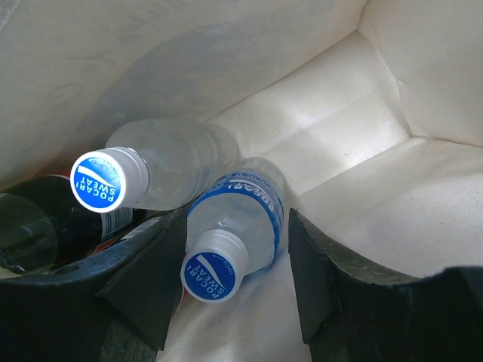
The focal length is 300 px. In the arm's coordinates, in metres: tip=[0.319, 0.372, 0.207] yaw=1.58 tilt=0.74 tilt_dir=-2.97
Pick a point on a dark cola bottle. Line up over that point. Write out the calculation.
Dark cola bottle: at (30, 230)
Going straight down, the gripper lands at: (243, 205)
Gap right in the picture ≈ -0.105 m
Gap up in the picture ≈ -0.008 m
Picture right, in the arm's axes = (cos(yaw), sin(yaw)) = (cos(1.58), sin(1.58)) = (-0.009, 1.000)
Picture up, in the arm's axes = (-sin(yaw), cos(yaw)) = (-1.000, -0.009)
Move = gap right × picture right + gap up × picture up = -0.105 × (-0.009, 1.000) + (-0.008) × (-1.000, -0.009) = (0.009, -0.105) m
New position = tip + move = (0.319, 0.372) + (0.009, -0.105) = (0.328, 0.267) m
Length of the move = √(0.009² + (-0.105)²) = 0.105 m
Lined up before the move (within 0.02 m)? 0.105 ≥ 0.02, so no
